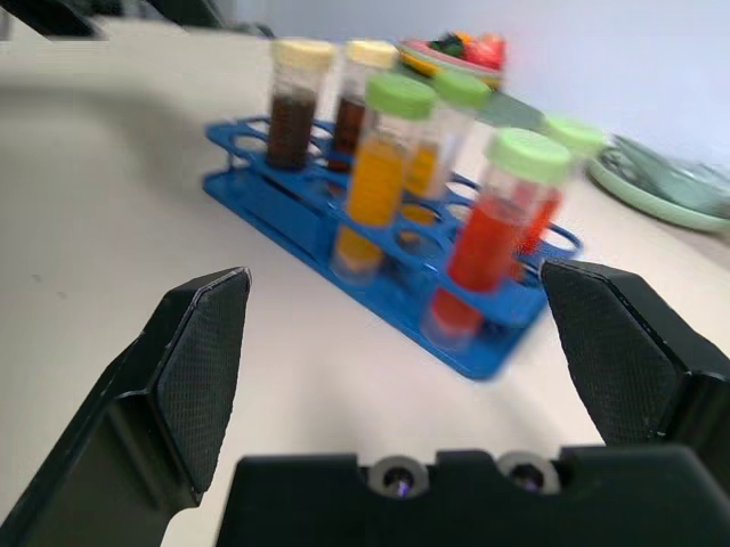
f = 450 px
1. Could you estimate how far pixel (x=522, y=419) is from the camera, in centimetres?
Roughly 22.7 cm
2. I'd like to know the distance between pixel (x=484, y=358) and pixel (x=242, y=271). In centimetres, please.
Roughly 18.2 cm
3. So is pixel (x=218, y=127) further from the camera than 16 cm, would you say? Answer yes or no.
Yes
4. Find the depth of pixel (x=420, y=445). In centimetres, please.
Roughly 20.1 cm
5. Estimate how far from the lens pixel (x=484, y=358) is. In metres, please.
Roughly 0.248 m
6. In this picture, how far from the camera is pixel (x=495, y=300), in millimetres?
Roughly 228 mm
